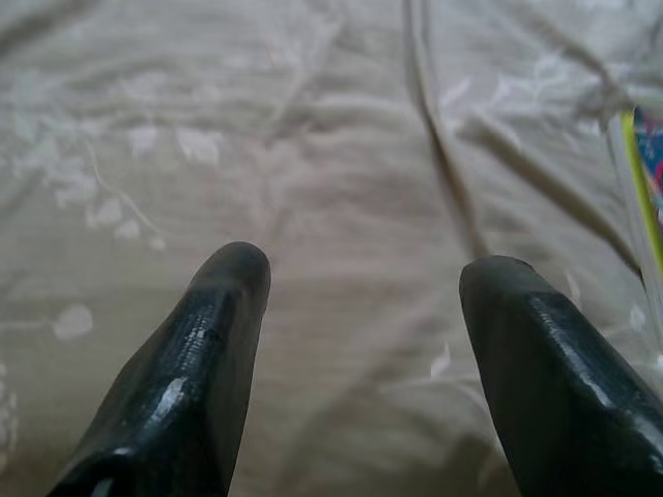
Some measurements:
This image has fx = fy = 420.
depth order the surface at column 508, row 276 vs the surface at column 307, row 424 - farther = surface at column 307, row 424
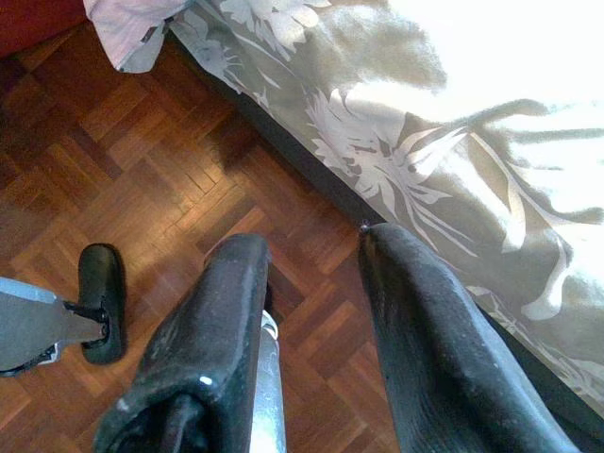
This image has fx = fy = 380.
depth order the surface at column 485, row 203 vs the surface at column 135, row 270 - farther = surface at column 135, row 270
